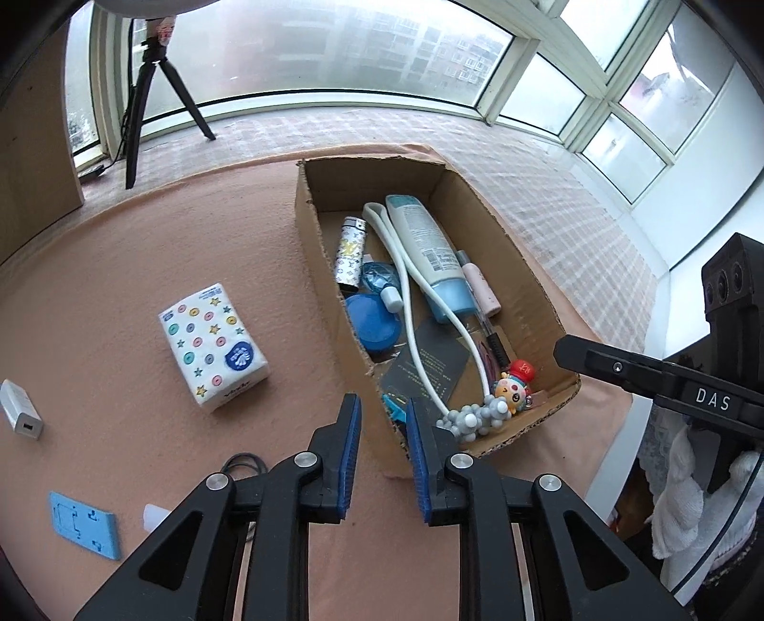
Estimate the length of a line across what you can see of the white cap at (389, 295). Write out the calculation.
True span ≈ 2.2 cm
Edges: (385, 286), (398, 312)
Span in pixels = sqrt((398 - 385)^2 + (312 - 286)^2) = 29 px
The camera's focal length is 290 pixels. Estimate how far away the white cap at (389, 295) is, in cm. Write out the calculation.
Depth = focal length * true span / span in pixels = 290 * 2.2 / 29 = 22.0 cm
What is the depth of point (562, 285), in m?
0.351
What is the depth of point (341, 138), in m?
0.366
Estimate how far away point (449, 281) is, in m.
0.227
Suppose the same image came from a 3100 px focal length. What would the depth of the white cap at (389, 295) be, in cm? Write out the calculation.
Depth = focal length * true span / span in pixels = 3100 * 2.2 / 29 = 235.2 cm
